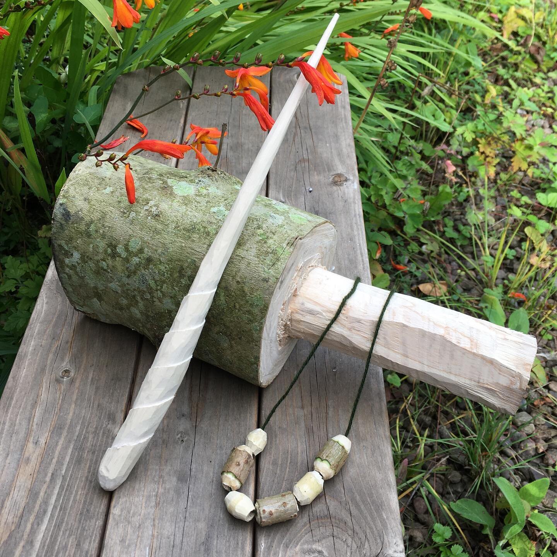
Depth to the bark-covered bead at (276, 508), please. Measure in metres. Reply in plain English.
Measured from the camera, the bark-covered bead at (276, 508) is 0.49 m away.

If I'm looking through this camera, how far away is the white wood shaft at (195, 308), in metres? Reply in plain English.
Measured from the camera, the white wood shaft at (195, 308) is 0.50 m away.

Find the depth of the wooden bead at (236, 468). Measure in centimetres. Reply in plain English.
The camera sees the wooden bead at (236, 468) at a depth of 51 cm.

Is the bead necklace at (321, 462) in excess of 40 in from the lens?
Nope

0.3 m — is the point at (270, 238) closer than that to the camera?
Nope

